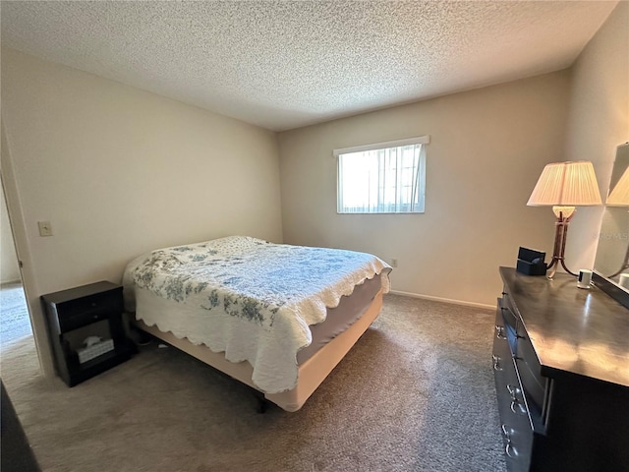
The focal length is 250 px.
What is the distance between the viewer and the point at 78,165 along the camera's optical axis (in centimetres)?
212

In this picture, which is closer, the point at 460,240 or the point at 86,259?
the point at 86,259

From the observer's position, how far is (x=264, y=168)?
13.0 ft

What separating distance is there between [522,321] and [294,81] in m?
2.53

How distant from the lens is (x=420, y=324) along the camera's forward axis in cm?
258

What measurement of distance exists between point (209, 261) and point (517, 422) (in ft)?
7.92

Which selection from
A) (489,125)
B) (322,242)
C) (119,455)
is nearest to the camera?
(119,455)

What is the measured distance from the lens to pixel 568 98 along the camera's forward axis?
91.4 inches

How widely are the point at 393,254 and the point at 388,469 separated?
2449 millimetres

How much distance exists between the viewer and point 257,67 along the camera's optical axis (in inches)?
84.1

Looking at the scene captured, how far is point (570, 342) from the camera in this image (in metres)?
0.84

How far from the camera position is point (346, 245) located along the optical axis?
3744mm

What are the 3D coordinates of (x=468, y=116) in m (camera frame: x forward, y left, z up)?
(2.75, -1.69, 1.31)

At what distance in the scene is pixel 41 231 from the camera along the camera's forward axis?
1.94 metres

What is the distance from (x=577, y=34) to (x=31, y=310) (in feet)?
14.9

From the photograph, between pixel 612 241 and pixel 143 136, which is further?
pixel 143 136

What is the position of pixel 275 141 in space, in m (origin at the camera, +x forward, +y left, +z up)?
(4.13, 0.64, 1.57)

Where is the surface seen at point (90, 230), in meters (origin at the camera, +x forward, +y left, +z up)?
(2.20, 1.97, 0.05)

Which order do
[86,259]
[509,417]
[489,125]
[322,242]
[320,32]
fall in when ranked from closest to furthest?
[509,417] → [320,32] → [86,259] → [489,125] → [322,242]

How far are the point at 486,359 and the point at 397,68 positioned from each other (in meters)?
2.56

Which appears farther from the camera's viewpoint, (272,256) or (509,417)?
(272,256)

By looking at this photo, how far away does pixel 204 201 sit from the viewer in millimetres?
3121

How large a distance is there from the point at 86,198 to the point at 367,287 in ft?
8.45
